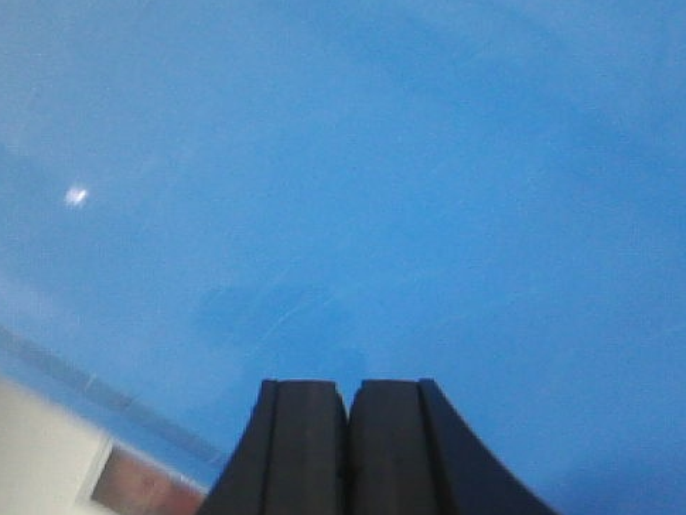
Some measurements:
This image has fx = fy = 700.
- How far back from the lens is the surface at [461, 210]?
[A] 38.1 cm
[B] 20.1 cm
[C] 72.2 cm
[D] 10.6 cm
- B
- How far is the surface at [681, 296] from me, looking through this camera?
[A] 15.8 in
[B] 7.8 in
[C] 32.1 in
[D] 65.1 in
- B
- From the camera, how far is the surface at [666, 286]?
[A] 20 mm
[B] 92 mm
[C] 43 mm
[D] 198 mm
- D
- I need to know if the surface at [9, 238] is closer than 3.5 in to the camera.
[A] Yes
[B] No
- B
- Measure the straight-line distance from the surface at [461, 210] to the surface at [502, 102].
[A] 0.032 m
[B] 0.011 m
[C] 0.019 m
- A
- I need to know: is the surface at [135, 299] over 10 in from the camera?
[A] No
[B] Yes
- A
